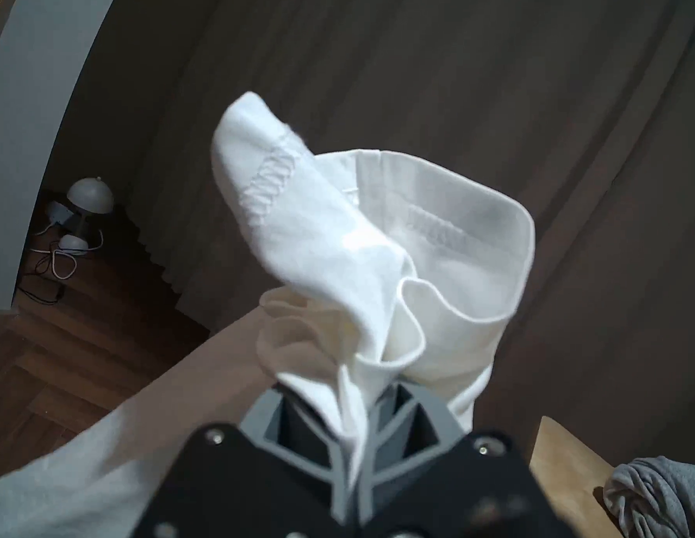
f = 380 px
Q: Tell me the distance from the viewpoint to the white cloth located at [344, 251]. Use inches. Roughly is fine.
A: 4 inches
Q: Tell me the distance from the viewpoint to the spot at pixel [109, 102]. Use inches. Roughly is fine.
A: 63 inches
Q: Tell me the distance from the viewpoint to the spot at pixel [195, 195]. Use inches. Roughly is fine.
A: 61 inches
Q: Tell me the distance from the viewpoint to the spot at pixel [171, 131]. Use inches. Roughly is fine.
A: 68 inches
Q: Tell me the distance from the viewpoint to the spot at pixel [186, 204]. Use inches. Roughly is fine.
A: 62 inches
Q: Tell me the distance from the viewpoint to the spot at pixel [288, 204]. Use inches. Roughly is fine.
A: 4 inches
